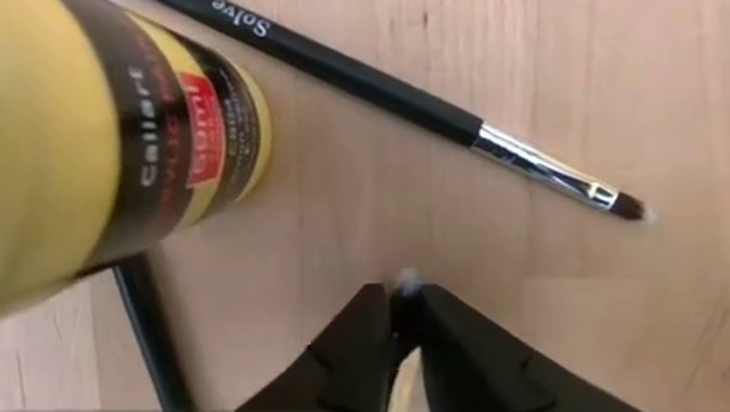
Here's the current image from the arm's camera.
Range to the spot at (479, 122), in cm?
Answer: Around 8.8 centimeters.
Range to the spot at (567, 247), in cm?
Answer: Around 9.1 centimeters.
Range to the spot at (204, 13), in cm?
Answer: Around 8.7 centimeters.
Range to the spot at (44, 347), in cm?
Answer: Around 10.0 centimeters.
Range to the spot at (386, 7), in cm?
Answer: Around 8.6 centimeters.
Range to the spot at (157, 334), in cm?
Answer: Around 9.9 centimeters.
